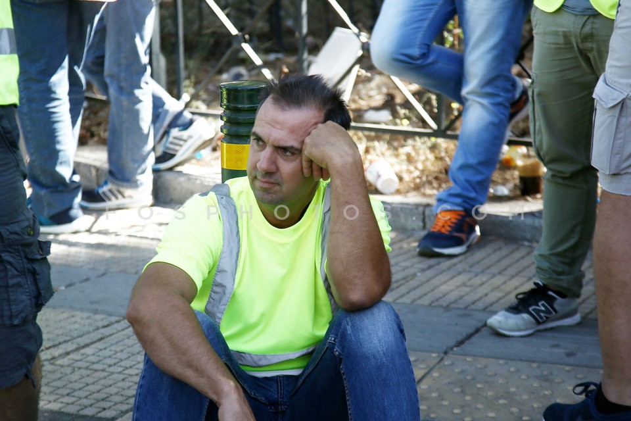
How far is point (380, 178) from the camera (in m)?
11.274
